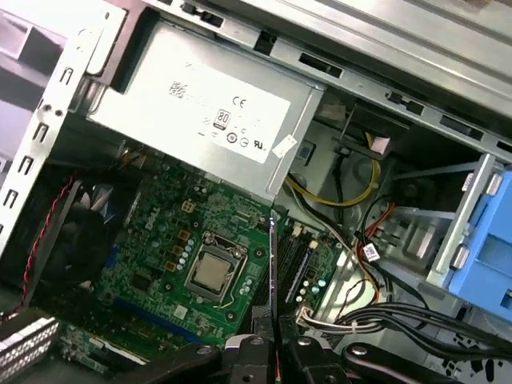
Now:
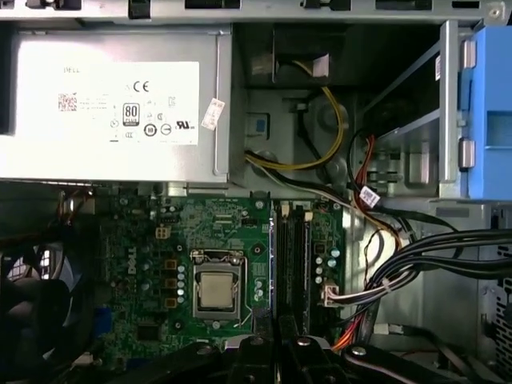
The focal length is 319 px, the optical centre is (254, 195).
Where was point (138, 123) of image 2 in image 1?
[224, 128]
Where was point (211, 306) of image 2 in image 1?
[202, 282]
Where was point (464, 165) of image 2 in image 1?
[454, 265]
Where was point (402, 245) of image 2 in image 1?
[378, 299]
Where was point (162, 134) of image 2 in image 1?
[239, 145]
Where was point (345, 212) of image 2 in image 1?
[343, 252]
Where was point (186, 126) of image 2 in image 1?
[260, 147]
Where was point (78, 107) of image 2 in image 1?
[184, 97]
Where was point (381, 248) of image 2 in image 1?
[360, 294]
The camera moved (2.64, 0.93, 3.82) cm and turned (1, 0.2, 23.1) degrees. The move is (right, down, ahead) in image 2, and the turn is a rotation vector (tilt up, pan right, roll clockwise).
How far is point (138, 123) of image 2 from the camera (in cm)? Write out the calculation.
Same point in image 1: (224, 128)
Lens distortion: small
Corrected for the turn = (224, 128) rotated by (-1, -0.2, -23.1) degrees = (200, 151)
Parallax in x = 200 - 138 = 62 px
Pixels from centre = 200 - 254 = -54 px
Depth = (focal length * move right - pixels from centre * move ahead) / parallax = (319 * 2.64 - (-54) * 3.82) / 62 = (842.16 - (-206.28)) / 62 = 1048.44 / 62 = 16.9 cm
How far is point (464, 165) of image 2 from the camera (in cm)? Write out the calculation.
Same point in image 1: (454, 265)
Lens distortion: small
Corrected for the turn = (454, 265) rotated by (-1, -0.2, -23.1) degrees = (465, 187)
Parallax in y = 187 - 165 = 22 px
Pixels from centre = 187 - 195 = -8 px
Depth = (focal length * move down - pixels from centre * move ahead) / parallax = (319 * 0.93 - (-8) * 3.82) / 22 = (296.67 - (-30.56)) / 22 = 327.23 / 22 = 14.9 cm
